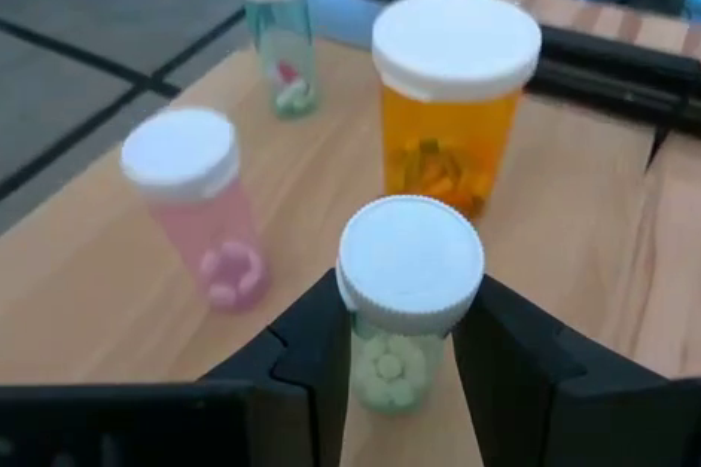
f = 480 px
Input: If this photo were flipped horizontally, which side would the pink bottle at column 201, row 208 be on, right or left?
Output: Right
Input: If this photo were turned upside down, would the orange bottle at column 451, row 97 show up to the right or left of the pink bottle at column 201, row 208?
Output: Left
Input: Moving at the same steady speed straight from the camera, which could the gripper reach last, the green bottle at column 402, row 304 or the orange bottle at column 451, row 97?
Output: The orange bottle
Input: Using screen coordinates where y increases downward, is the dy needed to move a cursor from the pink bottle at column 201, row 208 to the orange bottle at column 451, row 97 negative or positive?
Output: Negative
